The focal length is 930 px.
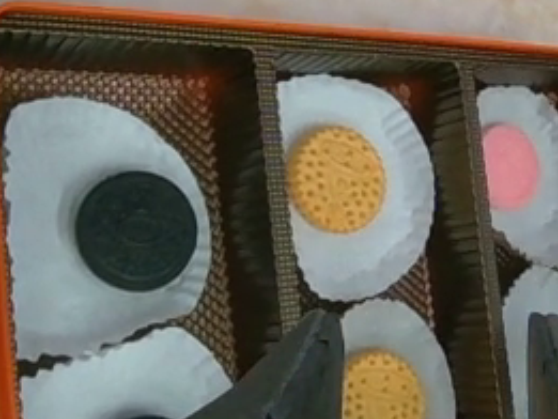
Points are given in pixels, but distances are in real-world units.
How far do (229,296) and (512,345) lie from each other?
0.15 meters

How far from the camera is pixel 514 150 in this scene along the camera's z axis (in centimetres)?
46.8

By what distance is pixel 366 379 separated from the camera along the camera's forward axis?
1.327ft

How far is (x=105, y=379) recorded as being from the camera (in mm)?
355

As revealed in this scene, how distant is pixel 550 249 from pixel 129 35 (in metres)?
0.24

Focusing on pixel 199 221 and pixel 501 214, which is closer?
pixel 199 221

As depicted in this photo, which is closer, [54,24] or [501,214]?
[54,24]

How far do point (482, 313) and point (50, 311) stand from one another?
18.5 centimetres

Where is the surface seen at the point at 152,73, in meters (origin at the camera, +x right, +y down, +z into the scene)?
(-0.048, -0.054, 0.380)

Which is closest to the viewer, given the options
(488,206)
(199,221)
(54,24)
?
(54,24)

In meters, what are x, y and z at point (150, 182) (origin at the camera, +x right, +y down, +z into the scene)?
(-0.047, -0.010, 0.370)

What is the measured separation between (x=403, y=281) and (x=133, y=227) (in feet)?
0.43

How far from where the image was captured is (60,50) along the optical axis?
13.66 inches

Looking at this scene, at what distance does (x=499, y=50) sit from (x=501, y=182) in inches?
2.81

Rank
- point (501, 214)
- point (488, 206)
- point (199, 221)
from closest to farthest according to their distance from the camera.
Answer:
point (199, 221) → point (488, 206) → point (501, 214)

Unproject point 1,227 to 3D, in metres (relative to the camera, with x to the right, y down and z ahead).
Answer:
(-0.085, 0.006, 0.307)

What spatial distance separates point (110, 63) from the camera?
1.196ft

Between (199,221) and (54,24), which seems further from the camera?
(199,221)

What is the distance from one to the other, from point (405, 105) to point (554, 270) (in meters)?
0.12

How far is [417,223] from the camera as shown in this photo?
1.393 feet

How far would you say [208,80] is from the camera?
390 mm

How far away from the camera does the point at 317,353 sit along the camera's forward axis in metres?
0.12

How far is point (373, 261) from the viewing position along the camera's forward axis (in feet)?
1.37
